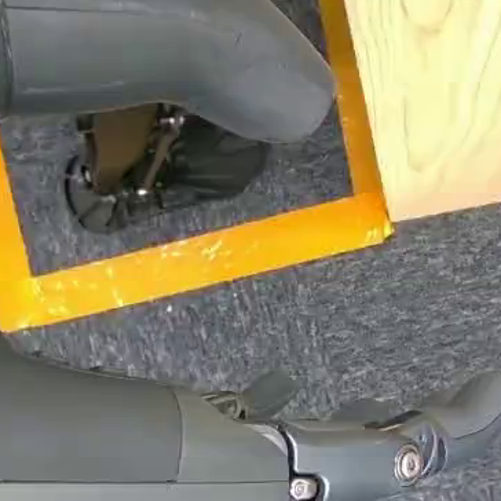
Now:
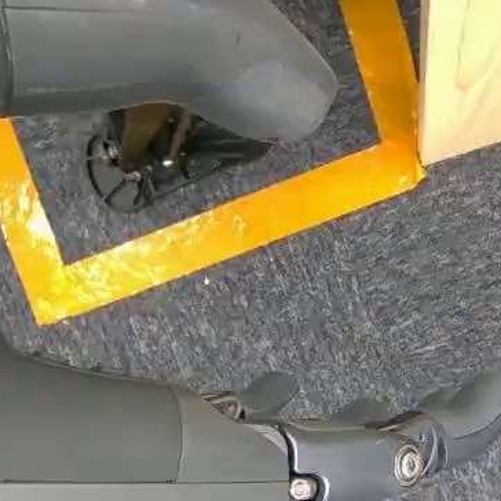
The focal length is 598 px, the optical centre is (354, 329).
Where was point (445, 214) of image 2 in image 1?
[407, 271]
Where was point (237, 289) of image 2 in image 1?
[198, 320]
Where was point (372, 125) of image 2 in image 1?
[346, 178]
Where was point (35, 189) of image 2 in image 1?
[12, 198]
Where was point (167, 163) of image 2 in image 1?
[141, 192]
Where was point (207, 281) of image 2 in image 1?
[169, 308]
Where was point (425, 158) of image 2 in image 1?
[394, 216]
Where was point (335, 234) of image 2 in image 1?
[299, 278]
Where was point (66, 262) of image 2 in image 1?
[34, 273]
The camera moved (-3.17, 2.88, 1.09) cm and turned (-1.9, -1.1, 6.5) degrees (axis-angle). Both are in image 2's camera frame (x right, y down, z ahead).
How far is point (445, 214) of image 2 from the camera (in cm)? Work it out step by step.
In image 1: (407, 271)
Lens distortion: small
Corrected for the turn = (407, 271) rotated by (1.9, 1.1, -6.5) degrees = (411, 245)
Shift in x = 411 − 445 = -34 px
Pixels from centre = 411 − 354 = 57 px
Depth = (focal length × move right − pixels from centre × move ahead) / shift = (598 × (-3.17) − 57 × 1.09) / (-34) = (-1895.66 − 62.13) / (-34) = -1957.79 / (-34) = 57.6 cm
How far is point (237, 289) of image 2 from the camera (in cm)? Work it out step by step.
In image 1: (198, 320)
Lens distortion: small
Corrected for the turn = (198, 320) rotated by (1.9, 1.1, -6.5) degrees = (209, 317)
Shift in x = 209 − 237 = -28 px
Pixels from centre = 209 − 354 = -145 px
Depth = (focal length × move right − pixels from centre × move ahead) / shift = (598 × (-3.17) − (-145) × 1.09) / (-28) = (-1895.66 − (-158.05)) / (-28) = -1737.61 / (-28) = 62.1 cm
